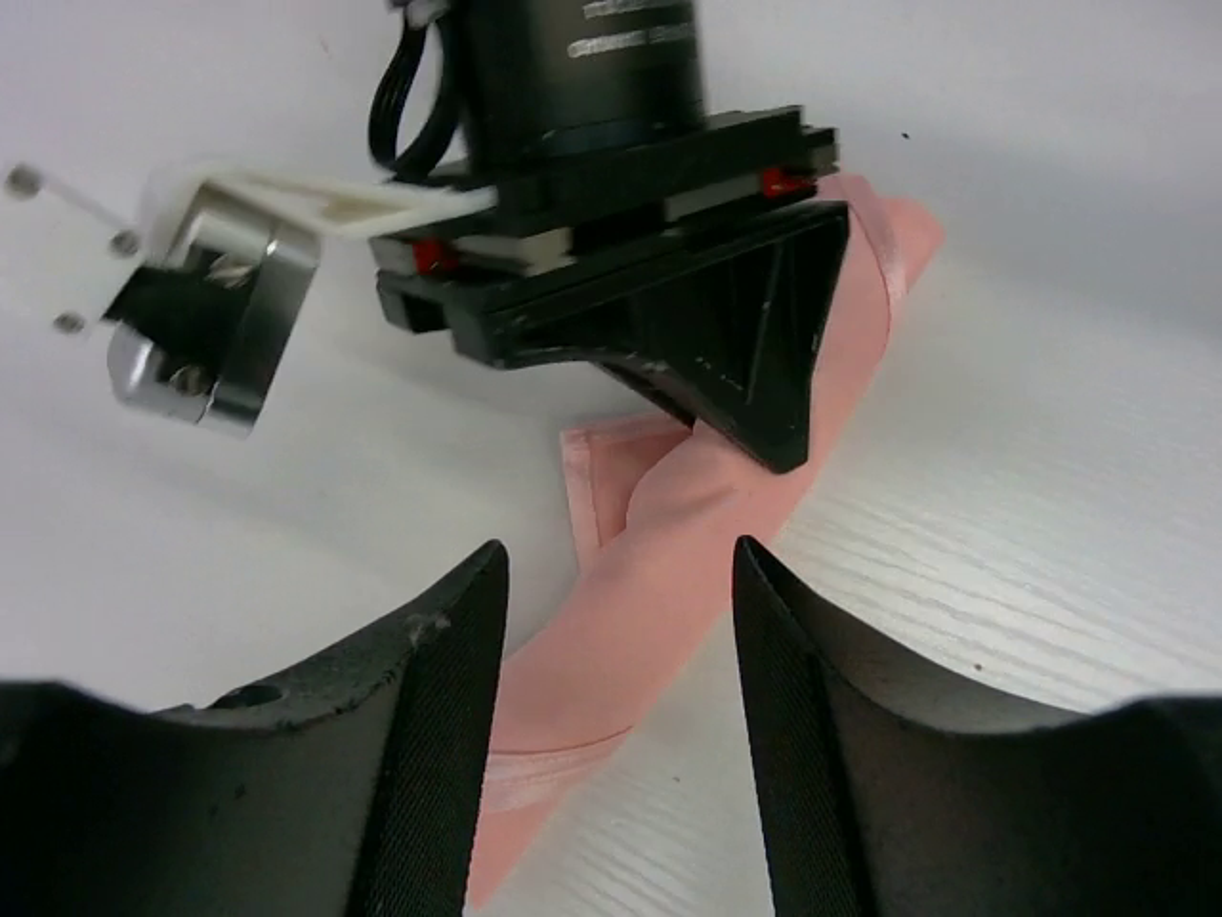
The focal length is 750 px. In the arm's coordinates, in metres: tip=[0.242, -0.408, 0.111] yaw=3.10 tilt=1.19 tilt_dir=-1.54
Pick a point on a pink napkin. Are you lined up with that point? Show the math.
Pink napkin: at (663, 497)
Going straight down, the gripper lands at: (661, 599)
Offset right in the picture: about 0.002 m
Offset up in the picture: about 0.029 m
Picture right, in the arm's axes = (cos(yaw), sin(yaw)) = (cos(3.10), sin(3.10)) = (-0.999, 0.042)
Picture up, in the arm's axes = (-sin(yaw), cos(yaw)) = (-0.042, -0.999)
Move = offset right * picture right + offset up * picture up = 0.002 * (-0.999, 0.042) + 0.029 * (-0.042, -0.999) = (-0.003, -0.029) m
New position = tip + move = (0.242, -0.408) + (-0.003, -0.029) = (0.239, -0.437) m
Length of the move = sqrt((-0.003)^2 + (-0.029)^2) = 0.029 m
Lined up (within 0.02 m)? 0.029 >= 0.02, so no
